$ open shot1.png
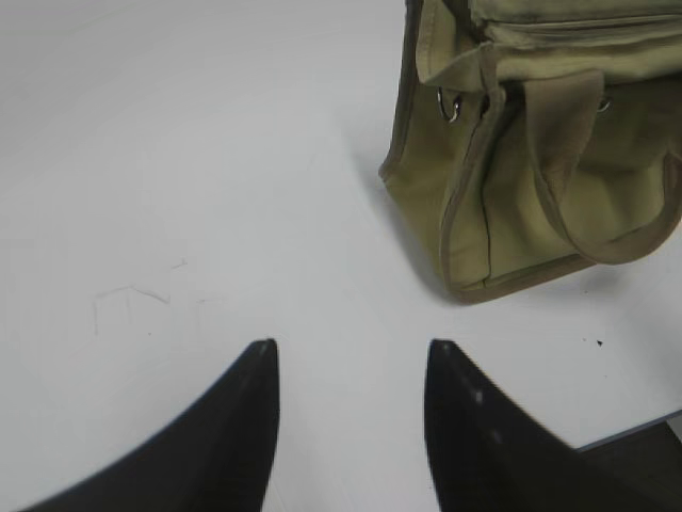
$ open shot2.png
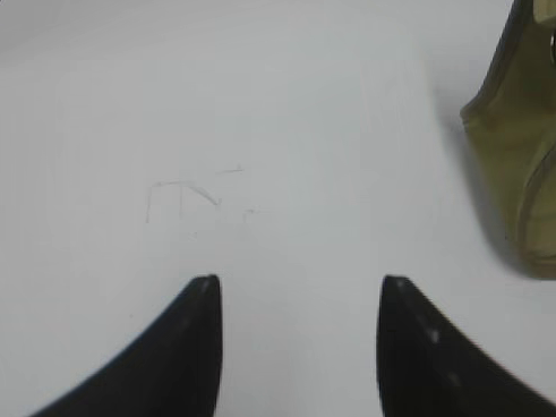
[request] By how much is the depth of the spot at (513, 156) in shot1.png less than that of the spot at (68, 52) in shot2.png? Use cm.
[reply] 20.5 cm
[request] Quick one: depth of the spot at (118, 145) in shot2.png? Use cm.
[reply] 47.6 cm
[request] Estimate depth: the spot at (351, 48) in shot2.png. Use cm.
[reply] 54.7 cm
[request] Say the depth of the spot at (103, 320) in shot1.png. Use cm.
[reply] 40.2 cm
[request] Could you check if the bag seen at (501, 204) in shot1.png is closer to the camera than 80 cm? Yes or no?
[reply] yes
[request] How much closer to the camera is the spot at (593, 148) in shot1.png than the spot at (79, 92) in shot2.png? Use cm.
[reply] 12.6 cm
